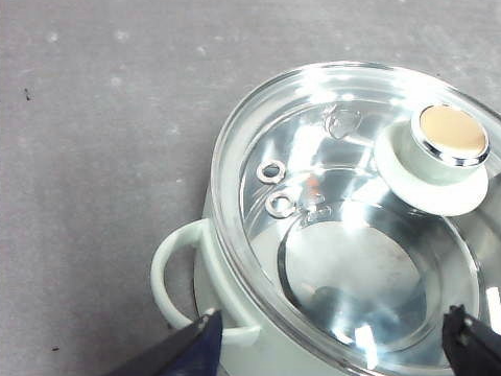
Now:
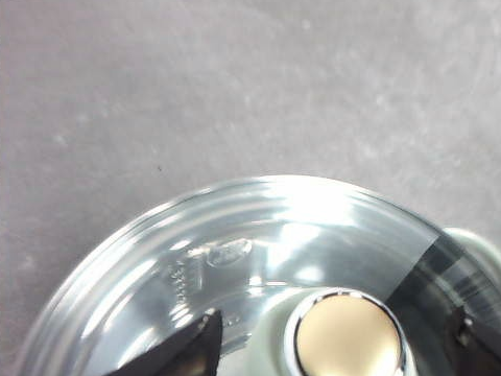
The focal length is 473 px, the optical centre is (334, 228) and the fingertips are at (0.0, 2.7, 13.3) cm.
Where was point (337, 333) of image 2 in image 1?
[447, 125]
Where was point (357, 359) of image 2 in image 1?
[460, 140]
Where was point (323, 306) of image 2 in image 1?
[437, 109]
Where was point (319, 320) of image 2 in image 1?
[435, 115]
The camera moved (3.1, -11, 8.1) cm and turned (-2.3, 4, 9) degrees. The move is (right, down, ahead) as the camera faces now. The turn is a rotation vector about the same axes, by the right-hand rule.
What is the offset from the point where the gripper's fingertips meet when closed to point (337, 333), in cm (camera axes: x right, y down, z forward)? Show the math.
Match in image 1: (447, 125)
Lens distortion: small
With the camera's turn undone = (447, 125) rotated by (2.3, -4, -9) degrees = (395, 93)
Shift in y = 93 − 333 = -240 px
Pixels from centre = 93 − 228 = -135 px
Depth = (focal length × move down − pixels from centre × move ahead) / shift = (473 × (-11) − (-135) × 8.1) / (-240) = (-5203 − (-1093.5)) / (-240) = -4109.5 / (-240) = 17.1 cm
Right of the camera = (x − centre x) × depth / focal length = (337 − 334) × 17.1 / 473 = 0.1 cm
Down from the camera = (y − centre y) × depth / focal length = (333 − 228) × 17.1 / 473 = 3.8 cm
From the fingertips = (right, down, depth) − fingertips = (0.1, 3.8, 17.1) − (0.0, 2.7, 13.3) = (0.1, 1.1, 3.8) cm
If I closed now, would that point be between the fingertips? no
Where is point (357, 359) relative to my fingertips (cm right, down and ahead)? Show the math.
Match in image 1: (460, 140)
Lens distortion: small
With the camera's turn undone = (460, 140) rotated by (2.3, -4, -9) degrees = (410, 106)
Shift in y = 106 − 359 = -253 px
Pixels from centre = 106 − 228 = -122 px
Depth = (focal length × move down − pixels from centre × move ahead) / shift = (473 × (-11) − (-122) × 8.1) / (-253) = (-5203 − (-988.2)) / (-253) = -4214.8 / (-253) = 16.7 cm
Right of the camera = (x − centre x) × depth / focal length = (357 − 334) × 16.7 / 473 = 0.8 cm
Down from the camera = (y − centre y) × depth / focal length = (359 − 228) × 16.7 / 473 = 4.6 cm
From the fingertips = (right, down, depth) − fingertips = (0.8, 4.6, 16.7) − (0.0, 2.7, 13.3) = (0.8, 1.9, 3.4) cm
If I closed now, would that point be between the fingertips? no
